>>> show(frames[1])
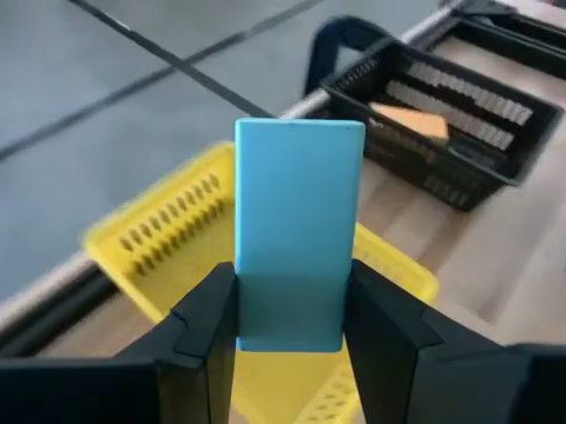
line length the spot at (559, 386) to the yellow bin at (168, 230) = 22 centimeters
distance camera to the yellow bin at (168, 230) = 24 centimeters
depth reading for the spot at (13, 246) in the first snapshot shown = 119 centimeters
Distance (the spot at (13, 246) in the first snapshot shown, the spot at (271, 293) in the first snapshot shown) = 141 centimeters
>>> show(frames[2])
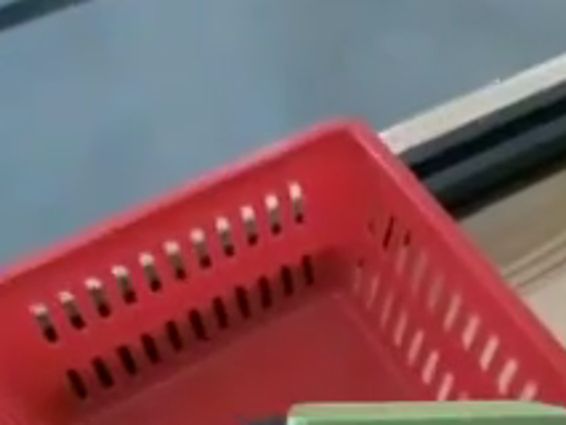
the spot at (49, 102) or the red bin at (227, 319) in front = The red bin at (227, 319)
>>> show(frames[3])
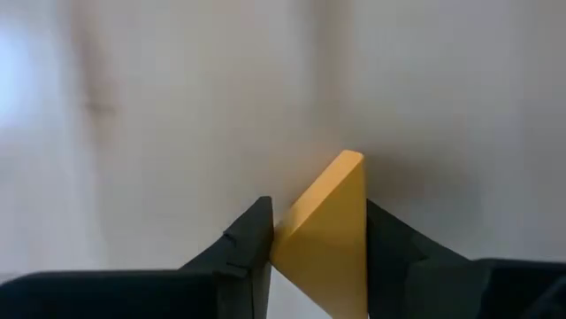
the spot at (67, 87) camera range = 12 centimeters
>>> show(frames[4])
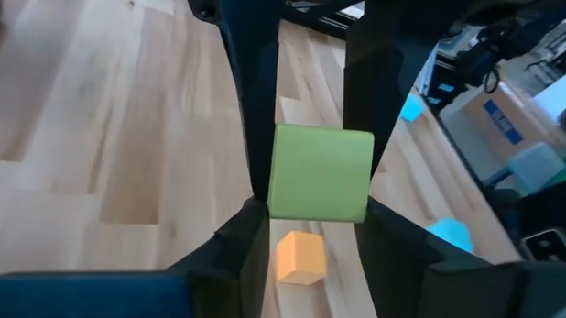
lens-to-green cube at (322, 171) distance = 9 centimeters
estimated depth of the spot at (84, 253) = 19 centimeters
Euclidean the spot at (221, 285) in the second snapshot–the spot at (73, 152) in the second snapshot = 129 centimeters
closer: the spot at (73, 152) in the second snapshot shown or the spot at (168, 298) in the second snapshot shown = The spot at (168, 298) in the second snapshot shown
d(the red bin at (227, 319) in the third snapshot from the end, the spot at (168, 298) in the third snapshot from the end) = 2 centimeters
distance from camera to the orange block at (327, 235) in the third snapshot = 8 centimeters
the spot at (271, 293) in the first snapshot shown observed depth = 9 centimeters
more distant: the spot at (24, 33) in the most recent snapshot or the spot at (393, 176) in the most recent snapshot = The spot at (393, 176) in the most recent snapshot
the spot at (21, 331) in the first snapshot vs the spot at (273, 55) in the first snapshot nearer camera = The spot at (21, 331) in the first snapshot
